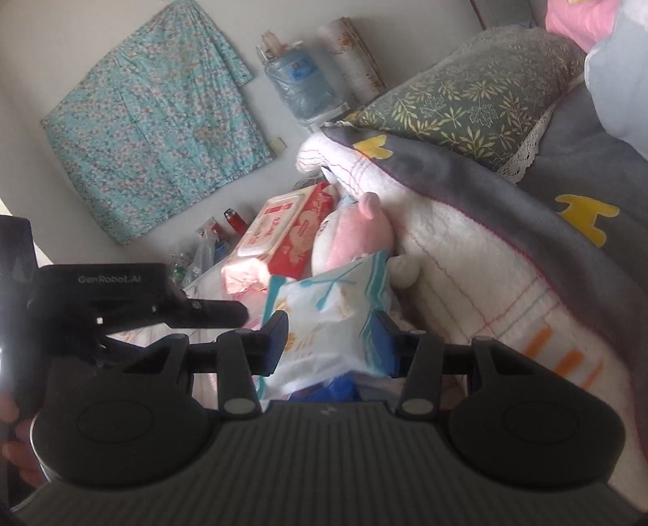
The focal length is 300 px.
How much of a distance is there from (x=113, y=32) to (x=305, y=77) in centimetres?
129.2

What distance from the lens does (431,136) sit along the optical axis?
12.71 inches

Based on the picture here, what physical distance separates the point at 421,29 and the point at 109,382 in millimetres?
2093

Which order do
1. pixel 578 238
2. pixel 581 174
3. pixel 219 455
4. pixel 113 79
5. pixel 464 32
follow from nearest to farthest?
pixel 219 455, pixel 578 238, pixel 581 174, pixel 113 79, pixel 464 32

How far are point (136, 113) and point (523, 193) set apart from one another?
1951 millimetres

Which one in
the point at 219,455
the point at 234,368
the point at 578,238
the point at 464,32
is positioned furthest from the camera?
the point at 464,32

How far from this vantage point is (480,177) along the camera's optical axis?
0.233 metres

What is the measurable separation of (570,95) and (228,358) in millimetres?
478

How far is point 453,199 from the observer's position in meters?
0.231

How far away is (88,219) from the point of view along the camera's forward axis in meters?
1.565

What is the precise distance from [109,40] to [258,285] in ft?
6.430

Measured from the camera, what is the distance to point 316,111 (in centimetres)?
148.8

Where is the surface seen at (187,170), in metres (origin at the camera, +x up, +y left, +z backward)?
(0.486, 0.864, -1.667)

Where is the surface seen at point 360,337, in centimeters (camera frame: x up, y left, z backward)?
(-4.9, -1.7, -16.7)

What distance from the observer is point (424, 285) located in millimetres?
217

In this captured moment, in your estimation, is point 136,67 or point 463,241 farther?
point 136,67

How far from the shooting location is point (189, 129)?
155.4 centimetres

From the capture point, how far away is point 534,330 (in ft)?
0.469

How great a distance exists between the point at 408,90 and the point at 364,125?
8.4cm

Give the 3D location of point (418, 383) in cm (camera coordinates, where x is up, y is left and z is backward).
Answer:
(-3.2, -2.1, -6.6)

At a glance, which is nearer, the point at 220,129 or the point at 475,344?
the point at 475,344

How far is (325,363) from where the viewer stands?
0.181m

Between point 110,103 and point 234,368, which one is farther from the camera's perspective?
point 110,103
